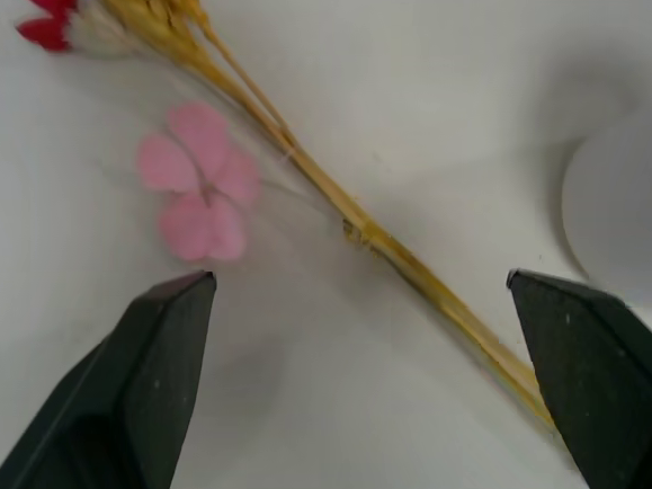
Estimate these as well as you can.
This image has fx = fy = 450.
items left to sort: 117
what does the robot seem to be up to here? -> probably picking up a dried stem
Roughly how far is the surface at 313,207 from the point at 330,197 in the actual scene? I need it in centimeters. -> Straight line: 0.7 cm.
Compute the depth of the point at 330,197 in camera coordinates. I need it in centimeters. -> 16.0 cm, roughly.
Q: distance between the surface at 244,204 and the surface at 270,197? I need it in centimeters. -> 0.9 cm
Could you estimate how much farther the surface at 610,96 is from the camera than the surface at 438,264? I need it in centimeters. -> 2.7 cm more distance.
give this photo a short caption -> dried stem and flowers between gripper fingers
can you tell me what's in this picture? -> a long yellowish dried stem lies across a white surface near a pink flower and something red, with two dark gripper fingers at the bottom and a rounded white object on the right.
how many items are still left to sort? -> there are 117 items left to sort.
